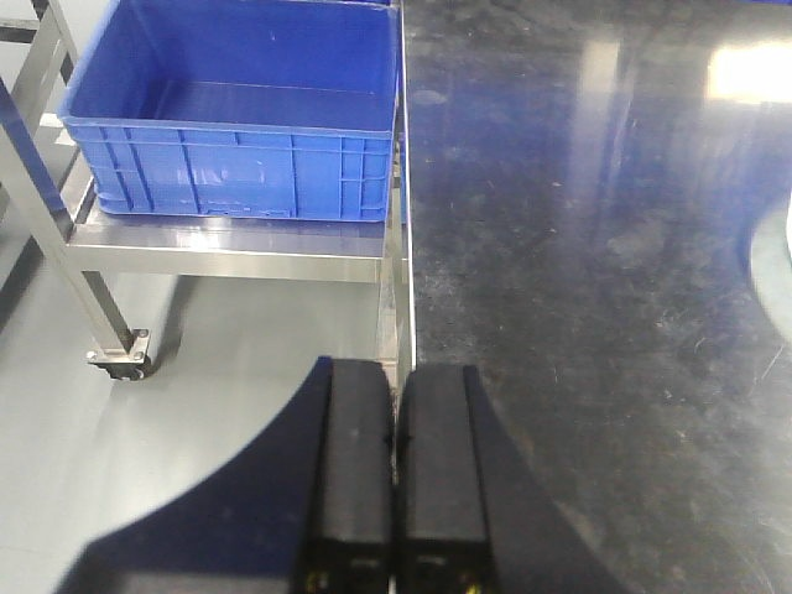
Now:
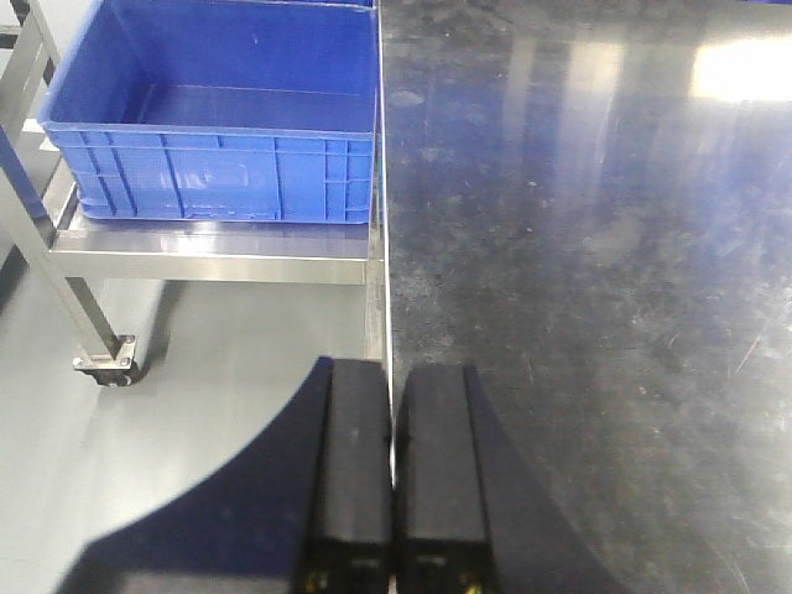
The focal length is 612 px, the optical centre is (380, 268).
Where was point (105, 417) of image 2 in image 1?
[117, 411]
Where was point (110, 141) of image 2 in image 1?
[129, 137]
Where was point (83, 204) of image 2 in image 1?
[100, 199]
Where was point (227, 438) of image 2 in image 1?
[237, 434]
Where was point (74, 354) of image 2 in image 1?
[88, 347]
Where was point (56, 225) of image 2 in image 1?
[73, 219]
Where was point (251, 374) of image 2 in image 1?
[263, 370]
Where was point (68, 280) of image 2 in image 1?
[84, 273]
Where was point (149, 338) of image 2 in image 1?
[162, 333]
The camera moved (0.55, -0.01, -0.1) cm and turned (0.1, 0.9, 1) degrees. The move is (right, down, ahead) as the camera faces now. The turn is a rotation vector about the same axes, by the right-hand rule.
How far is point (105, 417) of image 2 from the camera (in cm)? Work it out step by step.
Match in image 1: (117, 411)
Lens distortion: small
Without the rotation = (117, 411) rotated by (-0.1, -0.9, -1) degrees = (108, 418)
Shift in x = 108 − 105 = 3 px, too small to triangulate
Estimated depth ≈ 114.1 cm
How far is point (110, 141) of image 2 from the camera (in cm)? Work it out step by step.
Match in image 1: (129, 137)
Lens distortion: small
Without the rotation = (129, 137) rotated by (-0.1, -0.9, -1) degrees = (116, 142)
Shift in x = 116 − 110 = 6 px, too small to triangulate
Estimated depth ≈ 76.2 cm
